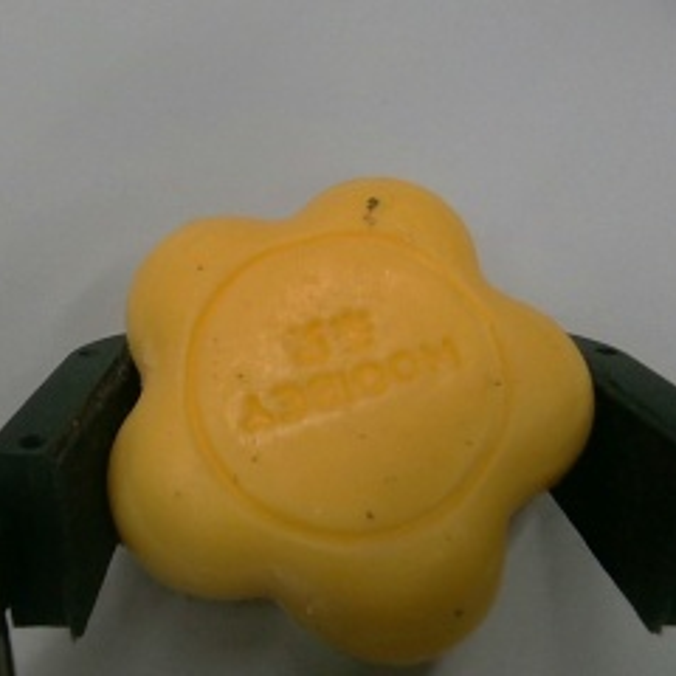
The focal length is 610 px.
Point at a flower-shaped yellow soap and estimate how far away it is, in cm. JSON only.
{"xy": [361, 415], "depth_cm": 6.6}
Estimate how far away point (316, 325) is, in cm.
6.9
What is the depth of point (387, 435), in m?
0.07
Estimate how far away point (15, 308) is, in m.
0.12
